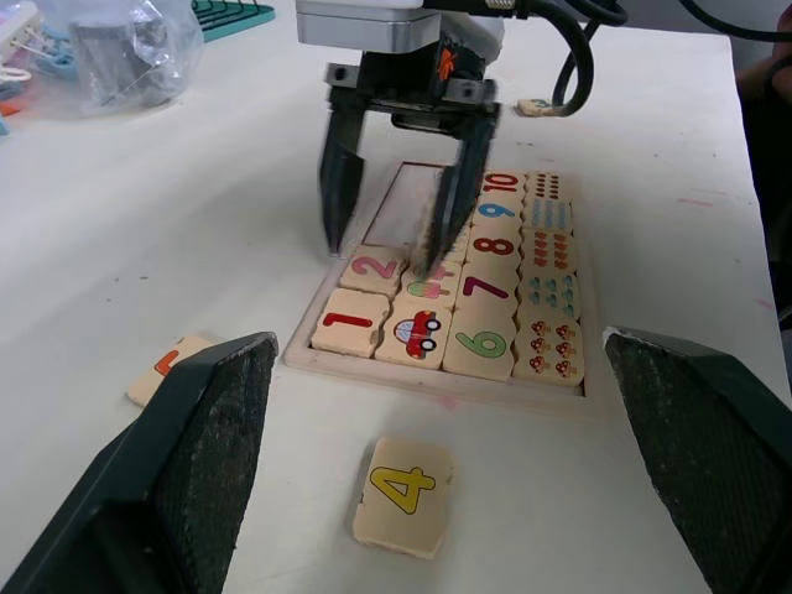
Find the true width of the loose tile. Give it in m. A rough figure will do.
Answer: 0.03 m
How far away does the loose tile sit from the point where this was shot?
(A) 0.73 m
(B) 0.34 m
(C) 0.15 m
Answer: (C)
